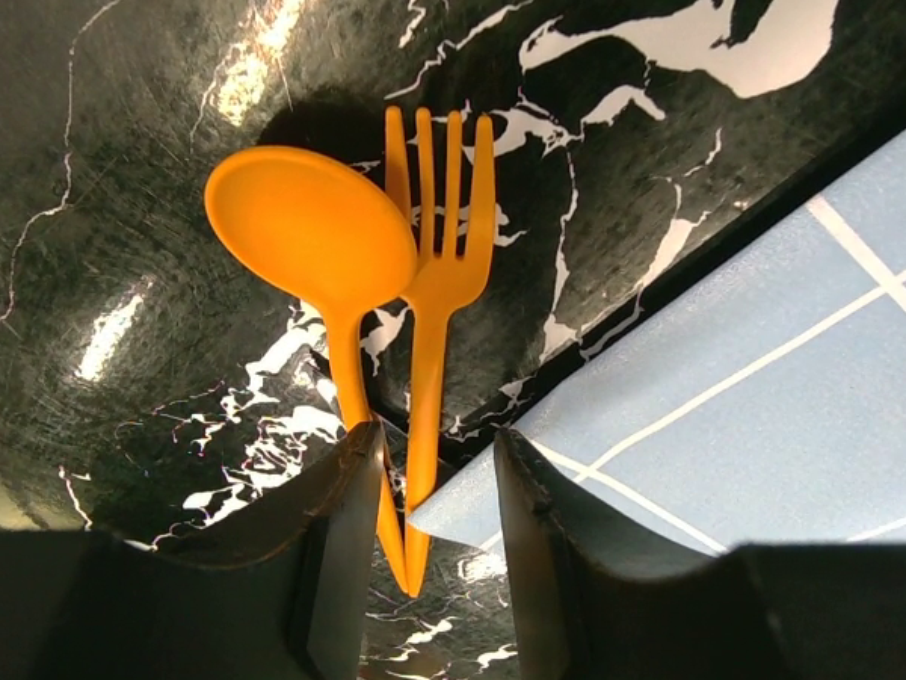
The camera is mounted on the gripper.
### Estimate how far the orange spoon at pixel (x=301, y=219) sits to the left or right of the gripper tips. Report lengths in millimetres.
Left: 25 mm.

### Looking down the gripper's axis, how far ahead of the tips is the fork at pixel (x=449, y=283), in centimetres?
~1.4 cm.

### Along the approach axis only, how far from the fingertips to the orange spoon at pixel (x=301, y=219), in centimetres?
~1.0 cm.

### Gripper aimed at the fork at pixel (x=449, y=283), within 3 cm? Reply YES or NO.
NO.

